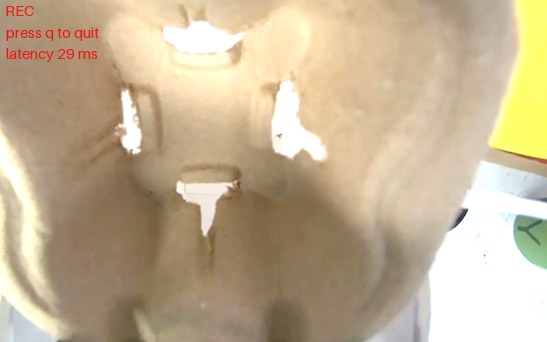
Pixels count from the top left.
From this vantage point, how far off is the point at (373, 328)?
Around 8 cm
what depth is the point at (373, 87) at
Around 7 cm
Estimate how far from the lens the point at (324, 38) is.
Around 7 cm
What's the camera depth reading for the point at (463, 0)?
Around 6 cm
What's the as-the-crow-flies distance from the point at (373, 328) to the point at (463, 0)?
Around 6 cm
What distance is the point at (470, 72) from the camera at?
Around 6 cm
